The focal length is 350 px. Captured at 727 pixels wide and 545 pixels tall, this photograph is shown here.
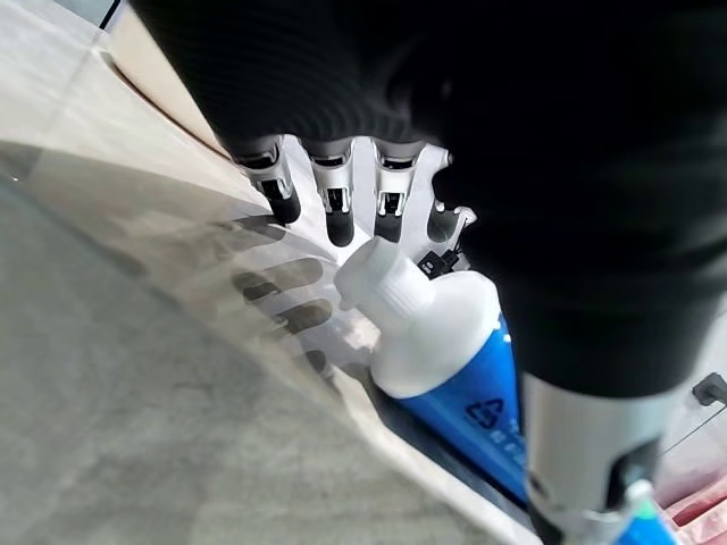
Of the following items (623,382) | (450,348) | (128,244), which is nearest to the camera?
(623,382)

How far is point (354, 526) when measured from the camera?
83 mm

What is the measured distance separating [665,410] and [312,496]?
0.072 m

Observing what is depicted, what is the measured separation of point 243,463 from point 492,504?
0.352ft

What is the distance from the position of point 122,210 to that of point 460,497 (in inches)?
5.82

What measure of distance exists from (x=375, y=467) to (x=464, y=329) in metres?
0.053

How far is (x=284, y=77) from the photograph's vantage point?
0.063m

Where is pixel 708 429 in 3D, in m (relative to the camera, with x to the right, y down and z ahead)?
(0.699, 0.280, 0.718)

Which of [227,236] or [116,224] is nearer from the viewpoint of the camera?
[116,224]

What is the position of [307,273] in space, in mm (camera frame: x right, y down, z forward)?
(-31, -10, 174)

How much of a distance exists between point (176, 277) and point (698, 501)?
106.6cm

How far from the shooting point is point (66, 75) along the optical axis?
15.9 centimetres

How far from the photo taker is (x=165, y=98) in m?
0.204

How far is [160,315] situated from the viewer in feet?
0.300

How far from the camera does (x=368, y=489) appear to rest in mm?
95

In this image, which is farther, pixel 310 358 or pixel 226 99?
pixel 310 358

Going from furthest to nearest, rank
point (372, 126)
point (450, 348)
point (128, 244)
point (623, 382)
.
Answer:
point (450, 348) > point (128, 244) > point (372, 126) > point (623, 382)

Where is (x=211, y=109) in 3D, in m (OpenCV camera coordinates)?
(-0.033, -0.039, 0.075)

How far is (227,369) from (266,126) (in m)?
0.062

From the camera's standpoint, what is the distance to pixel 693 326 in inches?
2.06

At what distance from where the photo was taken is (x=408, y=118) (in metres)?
0.064

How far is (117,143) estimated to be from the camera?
145 millimetres

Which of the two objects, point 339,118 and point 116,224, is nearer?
point 339,118
